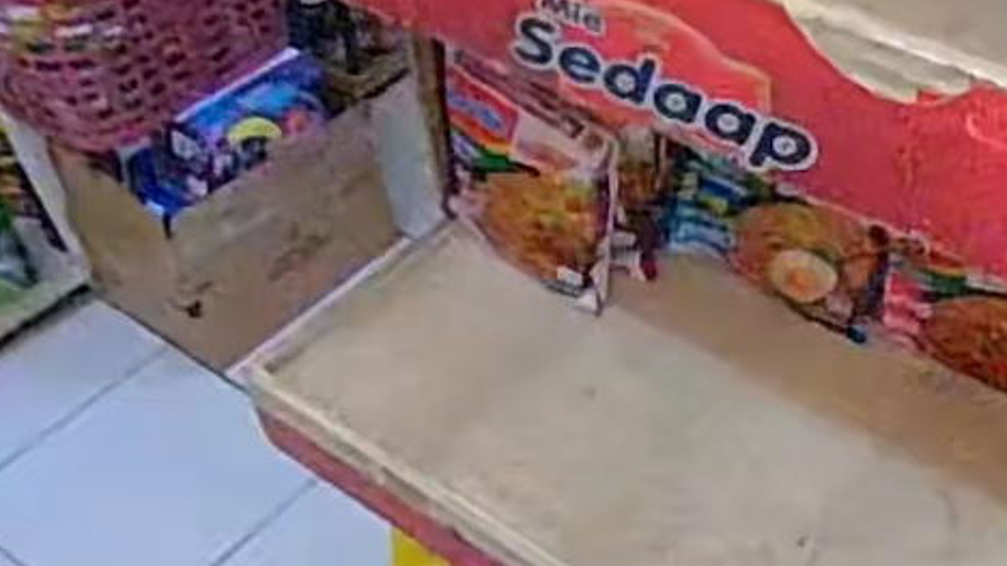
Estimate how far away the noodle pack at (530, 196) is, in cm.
85.7
